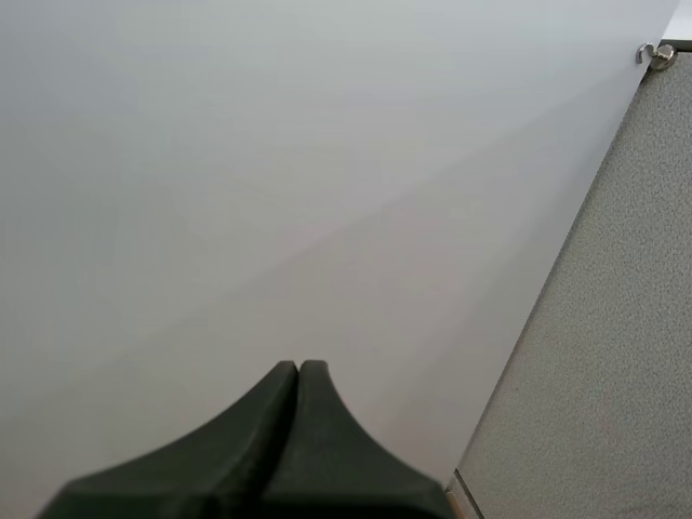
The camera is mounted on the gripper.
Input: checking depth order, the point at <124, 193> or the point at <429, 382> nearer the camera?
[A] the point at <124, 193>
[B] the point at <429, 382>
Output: A
